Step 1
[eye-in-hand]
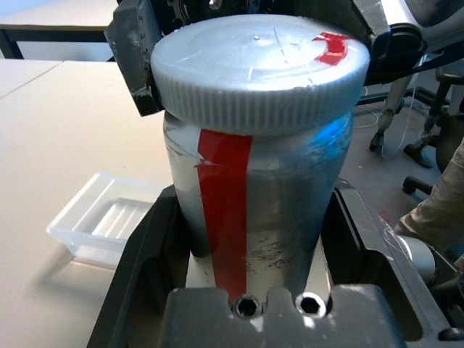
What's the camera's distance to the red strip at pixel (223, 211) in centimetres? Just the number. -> 8.4
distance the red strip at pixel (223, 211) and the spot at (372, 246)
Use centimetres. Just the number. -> 4.5
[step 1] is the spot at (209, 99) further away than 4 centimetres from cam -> yep
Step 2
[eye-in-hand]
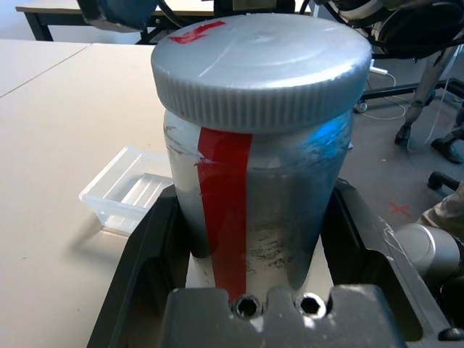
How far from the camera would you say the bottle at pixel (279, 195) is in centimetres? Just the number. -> 8.2
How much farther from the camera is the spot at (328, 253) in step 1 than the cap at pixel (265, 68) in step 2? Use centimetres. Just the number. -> 3.8
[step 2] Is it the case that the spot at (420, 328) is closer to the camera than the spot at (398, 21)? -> yep
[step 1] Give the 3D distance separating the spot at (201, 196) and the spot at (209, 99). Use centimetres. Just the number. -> 3.1
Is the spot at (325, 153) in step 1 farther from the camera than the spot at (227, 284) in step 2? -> nope
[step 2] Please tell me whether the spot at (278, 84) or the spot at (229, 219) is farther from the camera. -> spot at (229, 219)
